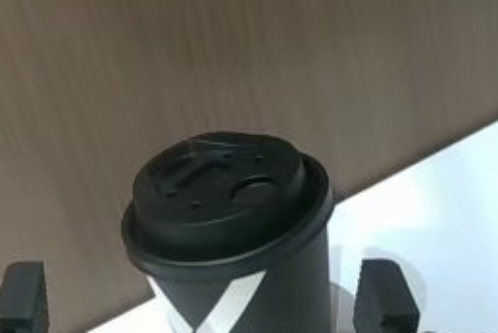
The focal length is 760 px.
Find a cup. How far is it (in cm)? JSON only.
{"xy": [225, 218], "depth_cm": 28.6}
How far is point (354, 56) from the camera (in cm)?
44.7
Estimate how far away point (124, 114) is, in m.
0.396
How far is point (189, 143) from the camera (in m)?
0.340
